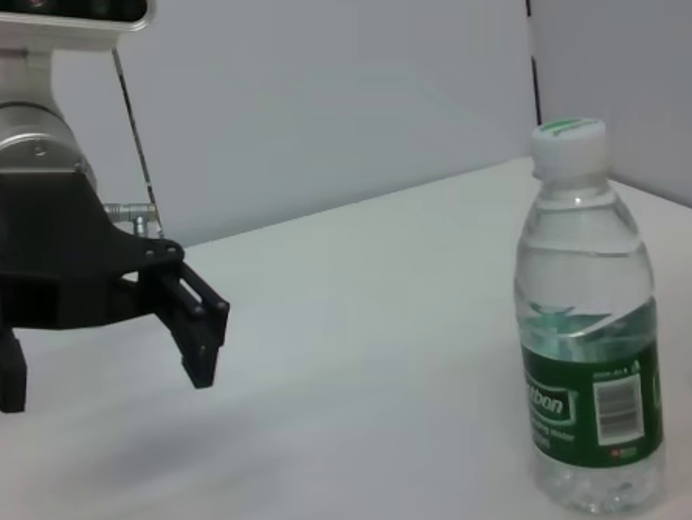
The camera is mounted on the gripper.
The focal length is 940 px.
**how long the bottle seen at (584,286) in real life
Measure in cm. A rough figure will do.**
Around 18 cm long.

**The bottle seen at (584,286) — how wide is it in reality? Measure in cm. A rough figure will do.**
roughly 6 cm

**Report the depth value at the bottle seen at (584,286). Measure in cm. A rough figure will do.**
Estimated at 40 cm.

